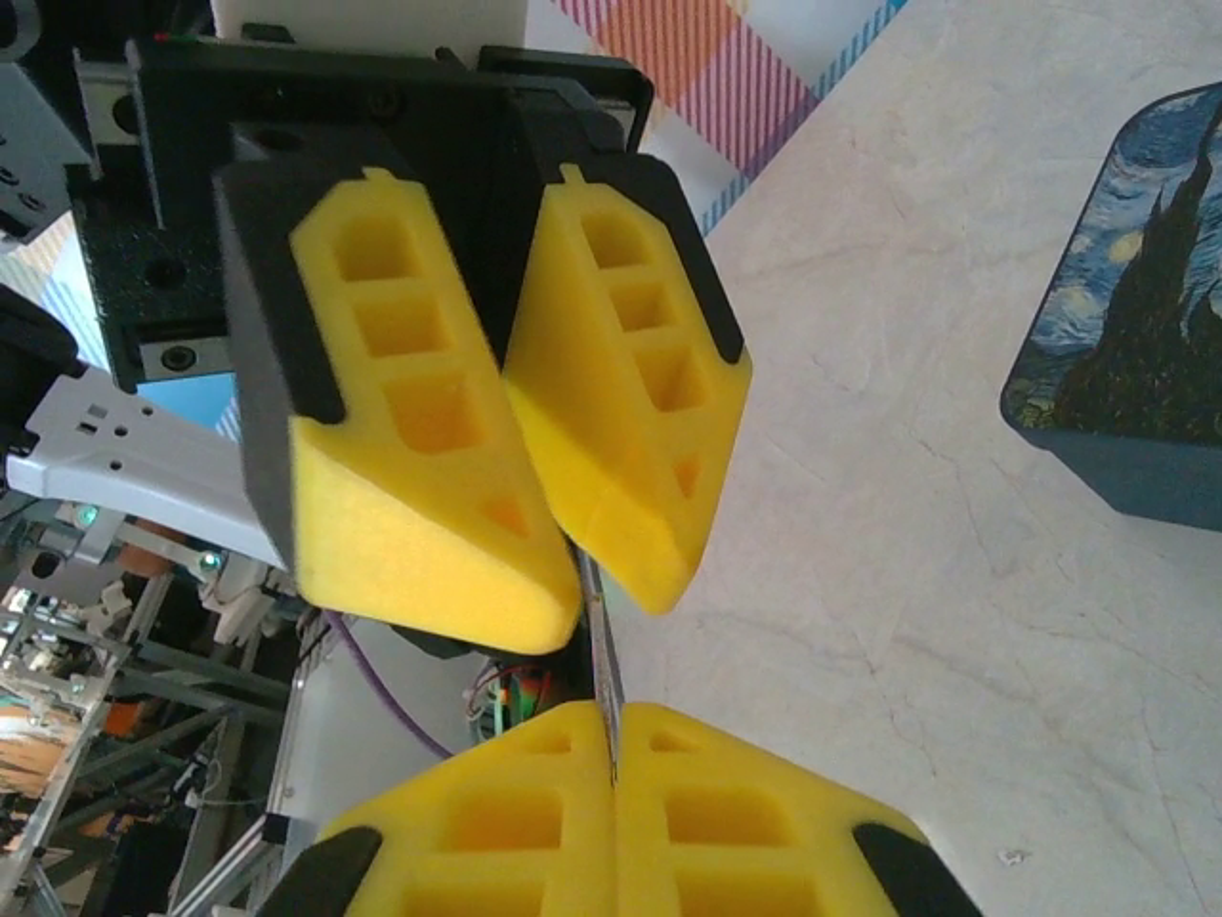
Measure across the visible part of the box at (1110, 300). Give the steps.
True span ≈ 12.6 cm
Edges: (1110, 148), (1110, 505)
Span in the image = 505 − 148 = 357 px
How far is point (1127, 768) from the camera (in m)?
0.242
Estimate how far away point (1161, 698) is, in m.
0.243
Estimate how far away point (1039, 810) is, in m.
0.256
